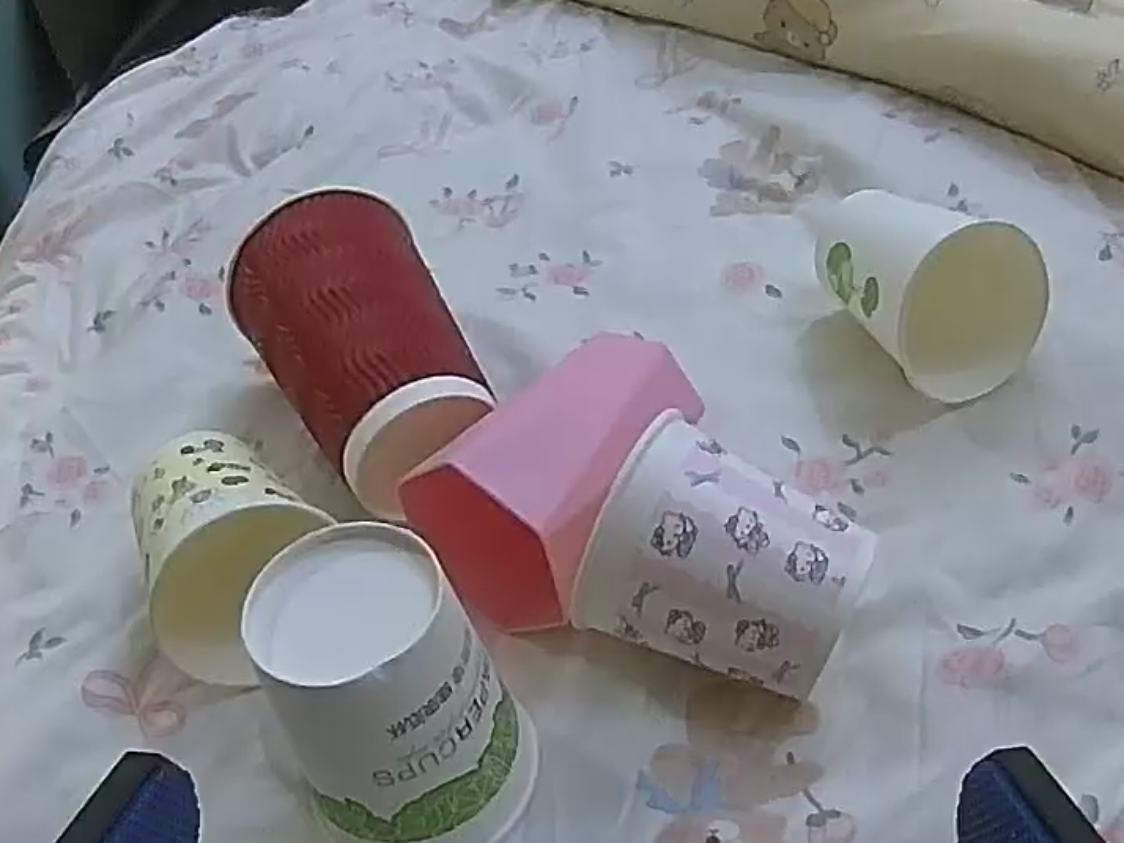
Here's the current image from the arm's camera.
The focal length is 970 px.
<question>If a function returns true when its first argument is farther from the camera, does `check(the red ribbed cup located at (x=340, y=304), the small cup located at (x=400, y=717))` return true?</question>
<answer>yes</answer>
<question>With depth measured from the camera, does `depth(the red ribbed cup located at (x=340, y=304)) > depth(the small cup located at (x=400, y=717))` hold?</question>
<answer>yes</answer>
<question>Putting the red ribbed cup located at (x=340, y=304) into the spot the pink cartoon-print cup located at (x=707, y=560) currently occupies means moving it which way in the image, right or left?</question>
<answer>right</answer>
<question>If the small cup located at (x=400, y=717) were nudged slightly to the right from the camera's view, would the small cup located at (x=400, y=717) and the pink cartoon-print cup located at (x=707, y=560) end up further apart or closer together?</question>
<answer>closer together</answer>
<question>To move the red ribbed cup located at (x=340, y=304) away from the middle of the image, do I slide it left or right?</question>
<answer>left</answer>
